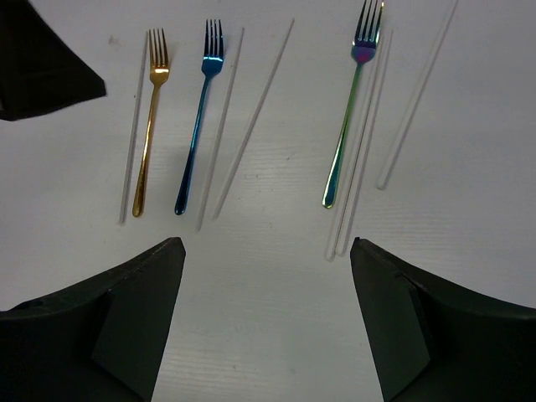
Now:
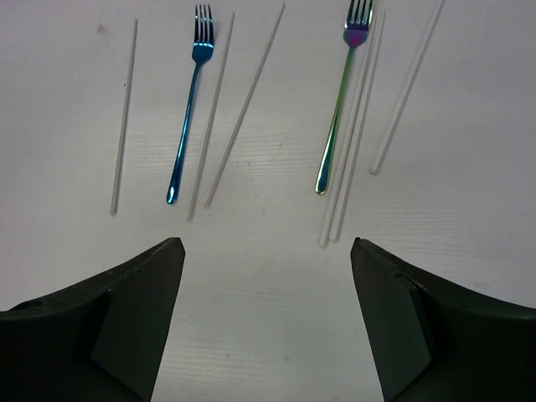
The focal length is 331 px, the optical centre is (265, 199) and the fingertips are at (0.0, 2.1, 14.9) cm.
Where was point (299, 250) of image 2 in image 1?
[306, 263]
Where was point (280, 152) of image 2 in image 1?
[288, 166]
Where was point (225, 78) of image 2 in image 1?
[234, 91]
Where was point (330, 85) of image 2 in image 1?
[338, 100]
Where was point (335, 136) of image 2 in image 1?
[343, 150]
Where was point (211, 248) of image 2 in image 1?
[218, 259]
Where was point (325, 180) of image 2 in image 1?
[332, 194]
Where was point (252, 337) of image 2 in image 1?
[258, 348]
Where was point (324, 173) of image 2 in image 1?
[331, 187]
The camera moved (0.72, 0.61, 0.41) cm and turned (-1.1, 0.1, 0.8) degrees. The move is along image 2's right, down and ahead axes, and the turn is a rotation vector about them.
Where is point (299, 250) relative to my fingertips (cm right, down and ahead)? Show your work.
Same point in image 1: (306, 263)
Lens distortion: small
Corrected for the turn = (306, 263) rotated by (1.1, -0.1, -0.8) degrees = (306, 256)
Disparity in x = 306 - 299 = 7 px, too small to triangulate
Depth by eye ≈ 29.9 cm
Right of the camera = (x - centre x) · depth / focal length = (299 - 265) · 29.9 / 331 = 3.1 cm
Down from the camera = (y - centre y) · depth / focal length = (250 - 199) · 29.9 / 331 = 4.6 cm
From the fingertips = (right, down, depth) - fingertips = (3.1, 4.6, 29.9) - (0.0, 2.1, 14.9) = (3.1, 2.5, 15.0) cm
If I closed now, would that point be between the fingertips? no
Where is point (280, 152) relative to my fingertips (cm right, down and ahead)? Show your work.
Same point in image 1: (288, 166)
Lens distortion: small
Corrected for the turn = (288, 166) rotated by (1.1, -0.1, -0.8) degrees = (287, 159)
Disparity in x = 287 - 280 = 7 px, too small to triangulate
Depth by eye ≈ 31.9 cm
Right of the camera = (x - centre x) · depth / focal length = (280 - 265) · 31.9 / 331 = 1.4 cm
Down from the camera = (y - centre y) · depth / focal length = (152 - 199) · 31.9 / 331 = -4.5 cm
From the fingertips = (right, down, depth) - fingertips = (1.4, -4.5, 31.9) - (0.0, 2.1, 14.9) = (1.4, -6.6, 17.0) cm
If I closed now, would that point be between the fingertips? no
